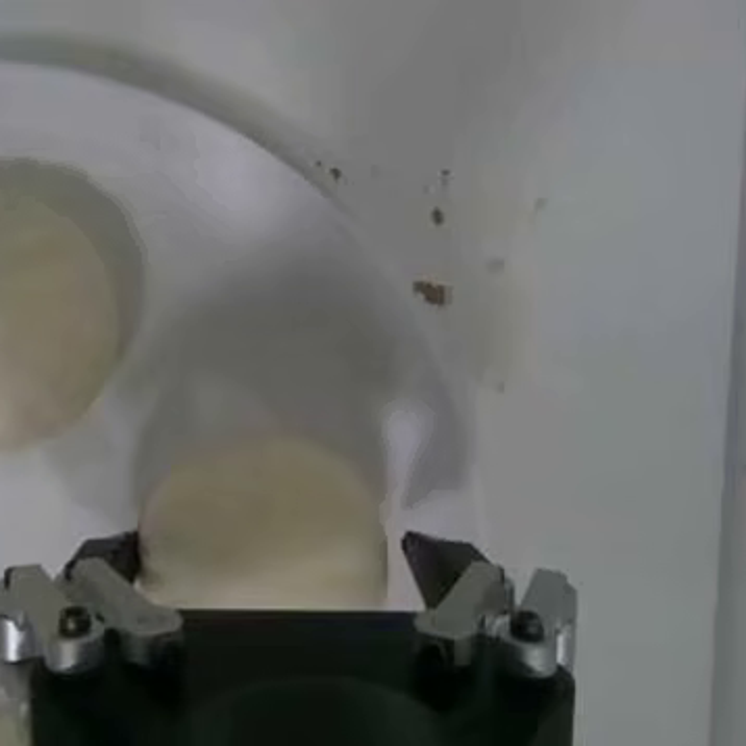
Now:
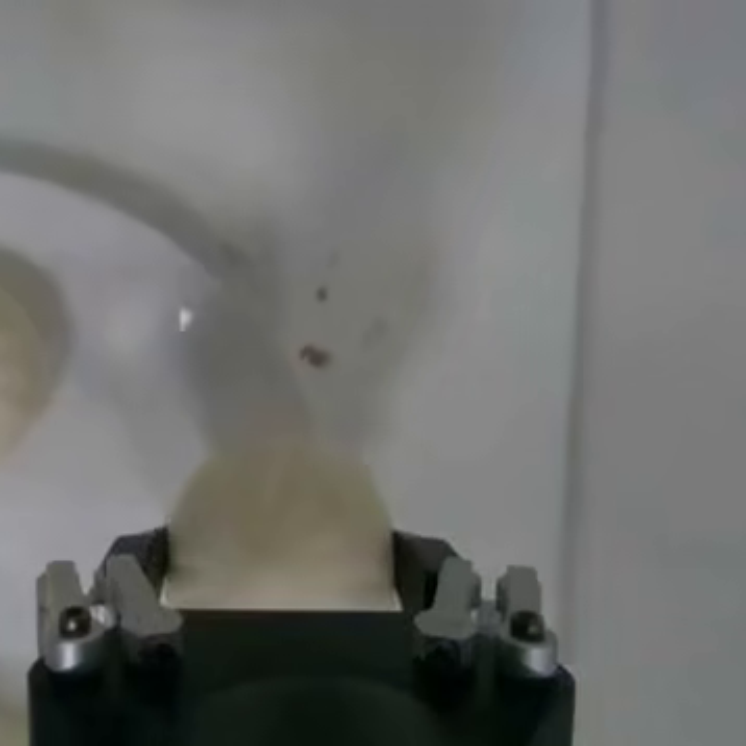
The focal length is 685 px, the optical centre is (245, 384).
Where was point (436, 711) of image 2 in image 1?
on the gripper
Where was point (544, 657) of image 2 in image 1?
on the gripper
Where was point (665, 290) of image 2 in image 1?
out of view
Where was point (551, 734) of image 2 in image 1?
on the gripper
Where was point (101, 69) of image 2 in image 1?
out of view
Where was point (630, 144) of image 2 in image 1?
out of view
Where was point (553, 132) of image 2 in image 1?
out of view
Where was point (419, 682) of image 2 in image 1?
on the gripper
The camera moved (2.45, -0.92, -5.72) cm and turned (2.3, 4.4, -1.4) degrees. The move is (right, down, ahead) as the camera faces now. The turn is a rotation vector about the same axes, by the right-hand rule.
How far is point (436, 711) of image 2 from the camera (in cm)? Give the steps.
Match in image 1: it moves with the camera, so can't triangulate
Depth ≈ 13.0 cm
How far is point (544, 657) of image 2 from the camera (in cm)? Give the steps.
Match in image 1: it moves with the camera, so can't triangulate
Depth ≈ 13.9 cm
